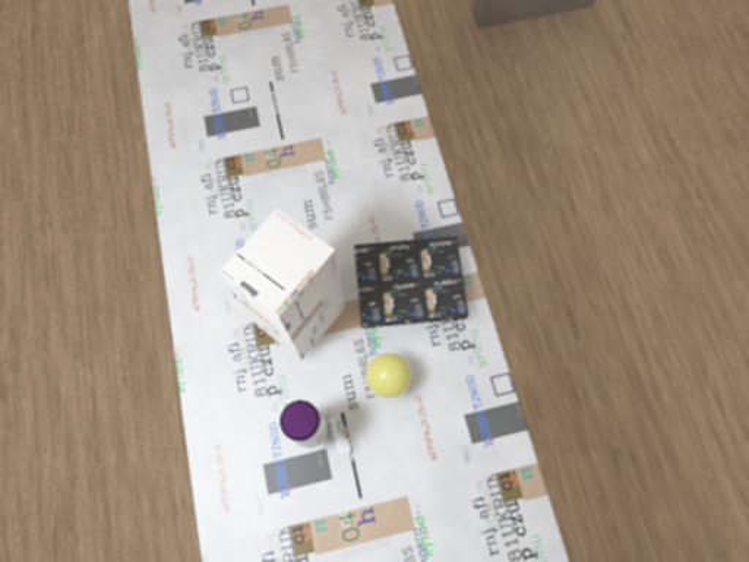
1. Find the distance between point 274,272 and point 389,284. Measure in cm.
Roughly 27.6 centimeters.
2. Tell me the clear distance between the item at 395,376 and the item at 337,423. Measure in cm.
Roughly 5.9 centimeters.
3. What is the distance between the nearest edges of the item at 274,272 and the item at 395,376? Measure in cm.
Roughly 9.1 centimeters.
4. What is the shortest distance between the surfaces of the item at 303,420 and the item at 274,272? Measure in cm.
Roughly 8.1 centimeters.
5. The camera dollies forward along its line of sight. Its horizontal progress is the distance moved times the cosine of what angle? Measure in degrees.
Roughly 71 degrees.
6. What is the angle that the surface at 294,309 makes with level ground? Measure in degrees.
Roughly 89 degrees.
